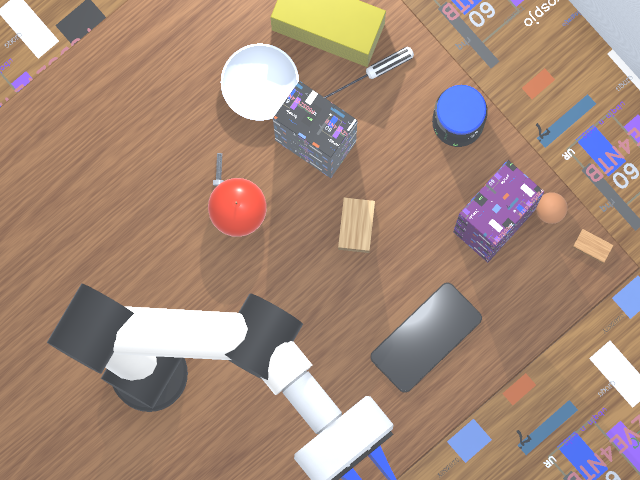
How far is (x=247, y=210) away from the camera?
3.735 metres

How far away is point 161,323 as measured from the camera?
3.484 meters

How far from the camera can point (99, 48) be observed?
3.838 m

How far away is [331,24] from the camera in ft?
12.313

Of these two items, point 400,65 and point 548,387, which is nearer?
point 400,65

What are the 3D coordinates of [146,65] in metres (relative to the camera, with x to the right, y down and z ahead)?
(-0.240, -0.242, 3.834)

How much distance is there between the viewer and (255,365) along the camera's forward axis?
3.508 metres

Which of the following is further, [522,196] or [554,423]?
[554,423]

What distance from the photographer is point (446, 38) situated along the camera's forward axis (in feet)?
14.962

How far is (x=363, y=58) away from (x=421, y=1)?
0.806m

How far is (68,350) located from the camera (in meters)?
3.445

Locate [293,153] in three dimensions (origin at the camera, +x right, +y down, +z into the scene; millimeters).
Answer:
(-37, -119, 3817)

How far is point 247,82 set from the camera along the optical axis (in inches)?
150.66

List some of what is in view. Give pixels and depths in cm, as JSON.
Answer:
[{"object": "bowl", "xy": [258, 81], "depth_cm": 382.7}, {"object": "box", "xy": [498, 211], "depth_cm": 362.6}]

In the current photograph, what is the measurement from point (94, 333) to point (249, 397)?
1.264 feet

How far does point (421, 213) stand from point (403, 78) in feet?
0.624

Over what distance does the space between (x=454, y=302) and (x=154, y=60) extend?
1.751 feet
